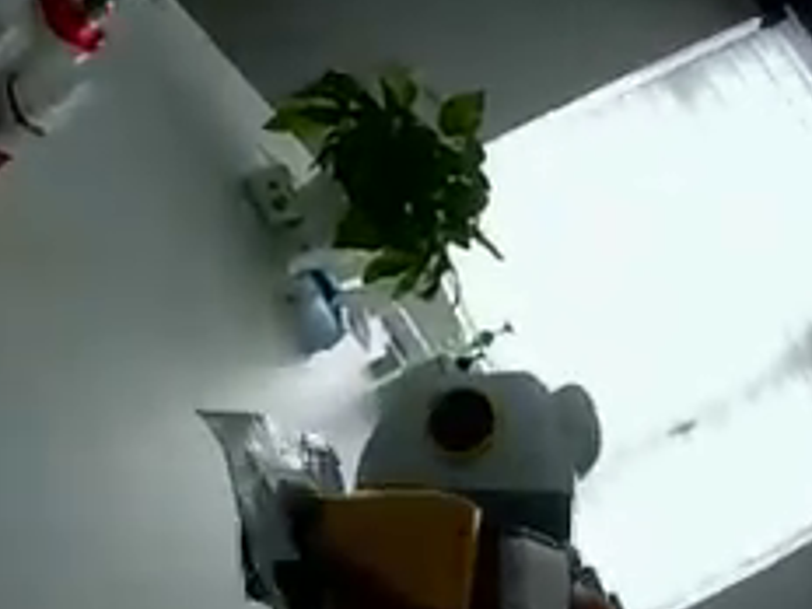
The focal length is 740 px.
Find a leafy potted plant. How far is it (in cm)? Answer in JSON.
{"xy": [393, 148], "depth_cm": 105.1}
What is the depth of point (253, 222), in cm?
103.1
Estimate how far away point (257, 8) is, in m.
2.762
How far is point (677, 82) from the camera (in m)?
2.319
